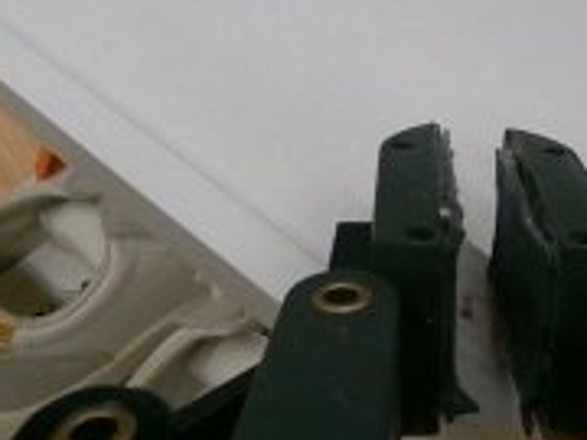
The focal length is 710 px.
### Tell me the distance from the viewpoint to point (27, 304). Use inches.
9.9 in

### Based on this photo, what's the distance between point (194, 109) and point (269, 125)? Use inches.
0.6 in

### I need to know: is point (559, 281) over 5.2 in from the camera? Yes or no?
no

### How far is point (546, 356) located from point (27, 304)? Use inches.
8.2 in

